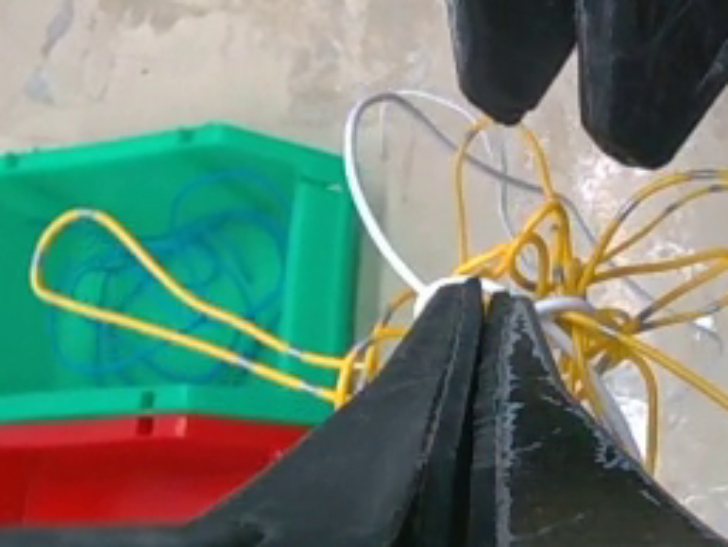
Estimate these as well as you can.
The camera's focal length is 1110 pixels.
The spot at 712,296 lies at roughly 0.45 m from the camera.
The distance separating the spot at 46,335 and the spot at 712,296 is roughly 0.32 m.
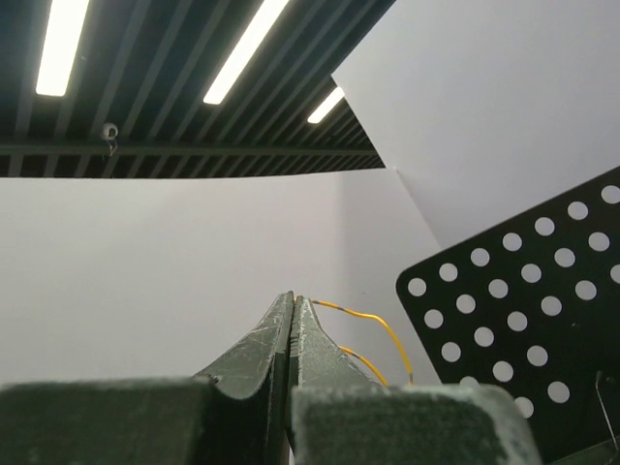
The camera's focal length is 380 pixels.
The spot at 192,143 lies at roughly 2.63 m from the camera.
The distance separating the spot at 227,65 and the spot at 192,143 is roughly 0.74 m.
